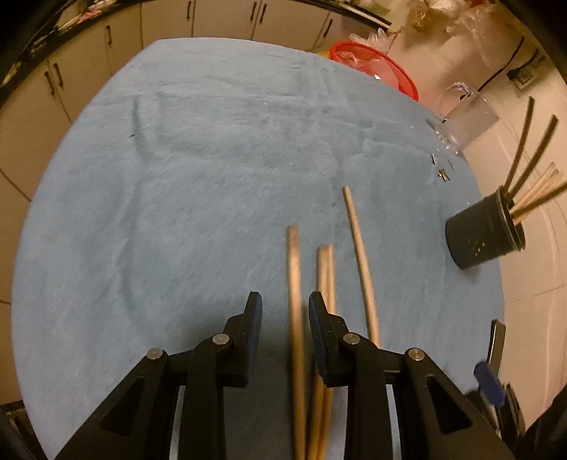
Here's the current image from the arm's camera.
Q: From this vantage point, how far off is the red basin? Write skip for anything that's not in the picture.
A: 422 mm
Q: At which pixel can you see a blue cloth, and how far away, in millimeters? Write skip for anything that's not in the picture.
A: x=177, y=177, 148 mm
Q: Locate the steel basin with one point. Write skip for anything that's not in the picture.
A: skip
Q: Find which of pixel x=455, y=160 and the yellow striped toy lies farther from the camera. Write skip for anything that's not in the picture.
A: skip
